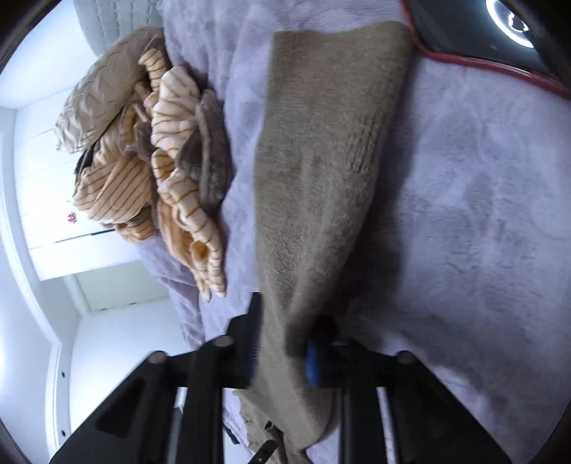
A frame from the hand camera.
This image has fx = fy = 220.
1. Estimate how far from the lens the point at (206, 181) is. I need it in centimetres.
21.9 cm.
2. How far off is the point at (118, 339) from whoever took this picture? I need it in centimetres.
210.8 cm.
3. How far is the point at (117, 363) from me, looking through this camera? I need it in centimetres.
184.5 cm.
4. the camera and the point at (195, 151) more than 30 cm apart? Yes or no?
No.
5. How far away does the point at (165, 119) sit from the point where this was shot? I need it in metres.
0.226 m.
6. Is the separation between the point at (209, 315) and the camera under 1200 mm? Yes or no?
Yes.
